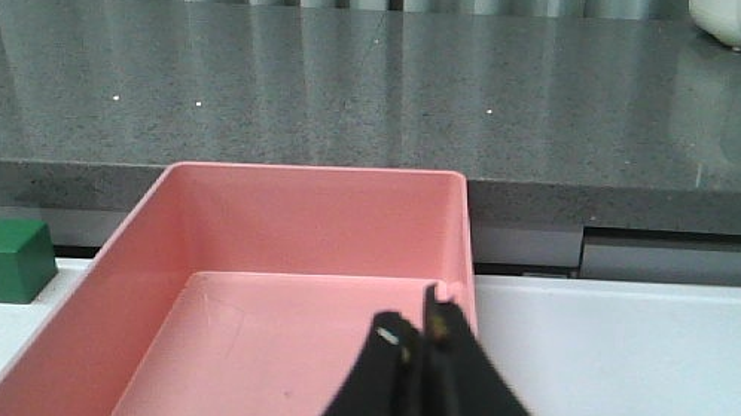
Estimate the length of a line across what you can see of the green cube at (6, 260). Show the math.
True size: about 6.6 cm
Endpoints: (5, 301), (8, 220)
Apparent size = sqrt((8 - 5)^2 + (301 - 220)^2) = 81 px
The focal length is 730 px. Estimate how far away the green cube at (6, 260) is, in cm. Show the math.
Depth = focal length * true size / apparent size = 730 * 6.6 / 81 = 59.5 cm
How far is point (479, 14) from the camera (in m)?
1.198
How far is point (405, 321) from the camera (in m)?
0.107
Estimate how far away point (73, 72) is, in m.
0.830
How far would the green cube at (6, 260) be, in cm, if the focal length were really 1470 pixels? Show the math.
Depth = focal length * true size / apparent size = 1470 * 6.6 / 81 = 119.8 cm
